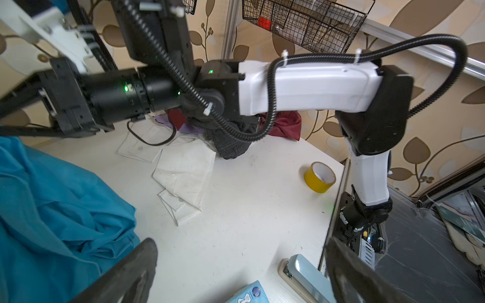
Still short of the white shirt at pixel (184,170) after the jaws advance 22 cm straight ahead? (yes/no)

Yes.

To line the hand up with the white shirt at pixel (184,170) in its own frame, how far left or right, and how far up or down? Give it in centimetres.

Left: 15.9 cm, down: 17.4 cm.

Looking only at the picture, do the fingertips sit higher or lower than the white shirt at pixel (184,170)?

Lower.

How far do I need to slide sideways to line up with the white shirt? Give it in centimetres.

Left: 15.9 cm.

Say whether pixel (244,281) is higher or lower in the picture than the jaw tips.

Lower.

